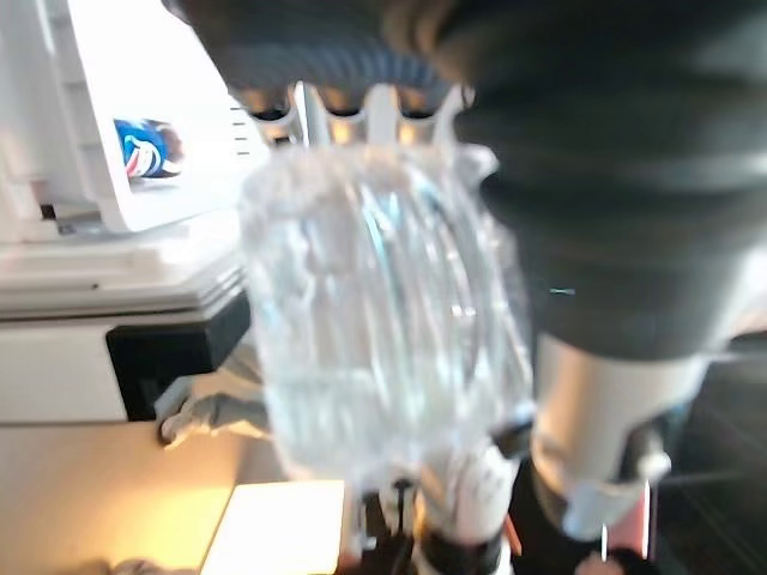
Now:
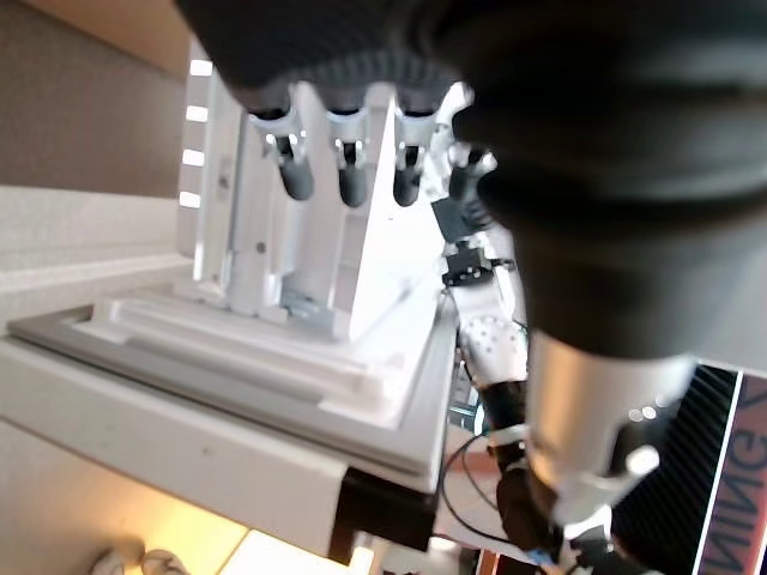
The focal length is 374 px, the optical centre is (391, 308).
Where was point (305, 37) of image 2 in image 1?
on the gripper
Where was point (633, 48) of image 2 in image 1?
on the gripper
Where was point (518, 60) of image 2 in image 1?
on the gripper
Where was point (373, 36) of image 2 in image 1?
on the gripper
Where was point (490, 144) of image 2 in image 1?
on the gripper
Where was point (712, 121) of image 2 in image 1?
on the gripper
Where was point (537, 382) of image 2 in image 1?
on the gripper
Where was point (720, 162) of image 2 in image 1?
on the gripper
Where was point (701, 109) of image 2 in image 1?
on the gripper
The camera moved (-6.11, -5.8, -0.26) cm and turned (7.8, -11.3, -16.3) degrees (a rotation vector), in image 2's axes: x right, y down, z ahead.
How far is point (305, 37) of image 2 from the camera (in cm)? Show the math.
Match in image 1: it moves with the camera, so can't triangulate
Depth by eye ≈ 6.7 cm
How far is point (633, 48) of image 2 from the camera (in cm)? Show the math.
Match in image 1: it moves with the camera, so can't triangulate
Depth by eye ≈ 4.4 cm
